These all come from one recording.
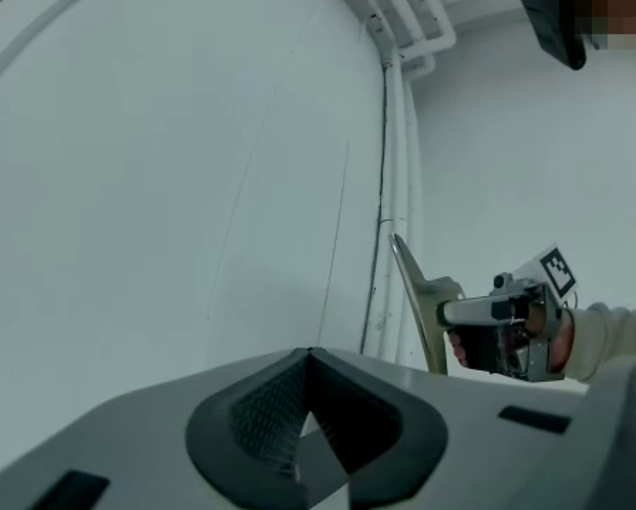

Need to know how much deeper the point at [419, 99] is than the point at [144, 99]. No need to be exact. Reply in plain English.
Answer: Just about 36 inches.
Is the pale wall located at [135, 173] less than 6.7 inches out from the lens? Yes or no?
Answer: No.
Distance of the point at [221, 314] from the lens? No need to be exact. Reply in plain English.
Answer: 13 inches, roughly.
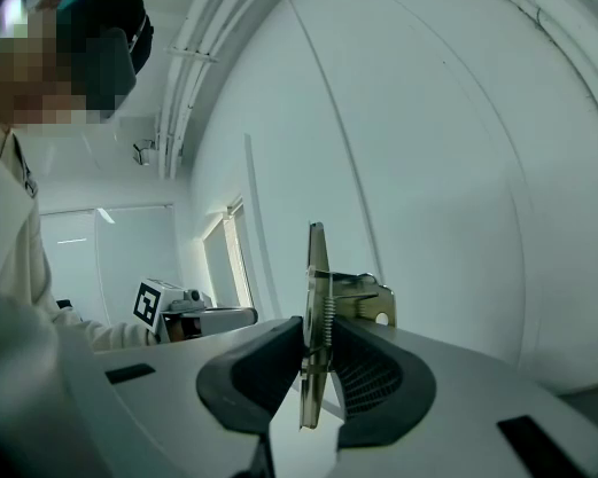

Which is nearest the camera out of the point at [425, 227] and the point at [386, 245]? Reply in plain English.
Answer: The point at [425, 227], I think.
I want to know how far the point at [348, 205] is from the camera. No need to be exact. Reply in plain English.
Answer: It's 16 inches away.
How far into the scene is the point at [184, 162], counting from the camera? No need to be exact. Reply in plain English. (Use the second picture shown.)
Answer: 88 inches.
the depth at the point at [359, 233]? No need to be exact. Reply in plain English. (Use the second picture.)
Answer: I'd say 16 inches.
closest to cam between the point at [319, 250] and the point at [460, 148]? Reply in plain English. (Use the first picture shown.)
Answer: The nearer one is the point at [319, 250].
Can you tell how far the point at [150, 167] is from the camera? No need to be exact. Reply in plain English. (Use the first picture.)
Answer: Approximately 10 inches.
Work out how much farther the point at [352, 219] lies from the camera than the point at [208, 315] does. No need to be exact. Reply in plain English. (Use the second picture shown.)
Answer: The point at [352, 219] is 6 inches farther back.
